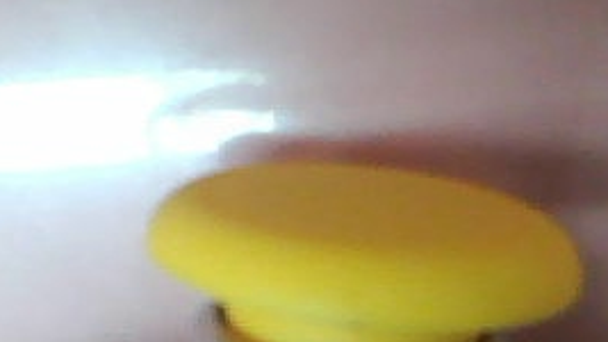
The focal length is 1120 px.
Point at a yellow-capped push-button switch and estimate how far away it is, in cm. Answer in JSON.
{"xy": [360, 265], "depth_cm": 8.9}
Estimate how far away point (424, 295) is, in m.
0.089
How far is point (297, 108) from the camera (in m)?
0.129
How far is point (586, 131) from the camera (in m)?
0.128
